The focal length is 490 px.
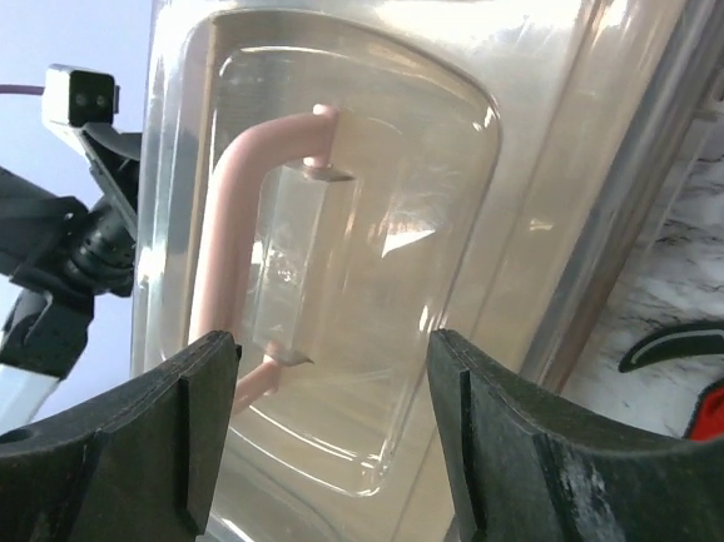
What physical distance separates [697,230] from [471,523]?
245 millimetres

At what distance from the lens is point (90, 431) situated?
7.2 centimetres

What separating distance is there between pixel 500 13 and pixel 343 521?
20.7 centimetres

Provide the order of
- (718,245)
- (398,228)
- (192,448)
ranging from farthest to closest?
(718,245) > (398,228) > (192,448)

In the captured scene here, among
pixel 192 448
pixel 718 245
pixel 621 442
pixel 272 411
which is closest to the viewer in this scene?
pixel 621 442

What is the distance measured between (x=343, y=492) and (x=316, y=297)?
90 millimetres

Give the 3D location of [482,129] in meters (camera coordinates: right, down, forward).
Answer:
(0.037, -0.043, 0.149)

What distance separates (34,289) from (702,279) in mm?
465

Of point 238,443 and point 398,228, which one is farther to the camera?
point 238,443

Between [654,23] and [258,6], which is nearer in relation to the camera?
[654,23]

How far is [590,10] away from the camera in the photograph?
12.5 centimetres

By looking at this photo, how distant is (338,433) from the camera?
8.38 inches

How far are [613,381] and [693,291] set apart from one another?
7.5 centimetres

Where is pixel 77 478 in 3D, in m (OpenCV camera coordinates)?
(-0.036, 0.027, 0.061)

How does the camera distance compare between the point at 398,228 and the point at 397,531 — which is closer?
the point at 398,228

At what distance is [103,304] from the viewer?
766 mm

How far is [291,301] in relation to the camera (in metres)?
0.203

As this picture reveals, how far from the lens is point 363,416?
20.5 cm

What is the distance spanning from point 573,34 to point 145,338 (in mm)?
232

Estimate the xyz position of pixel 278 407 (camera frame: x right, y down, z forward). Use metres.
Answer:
(-0.038, 0.062, 0.224)

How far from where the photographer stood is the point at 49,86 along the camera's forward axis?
0.353m

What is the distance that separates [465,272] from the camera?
162mm

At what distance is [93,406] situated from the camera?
0.283 ft
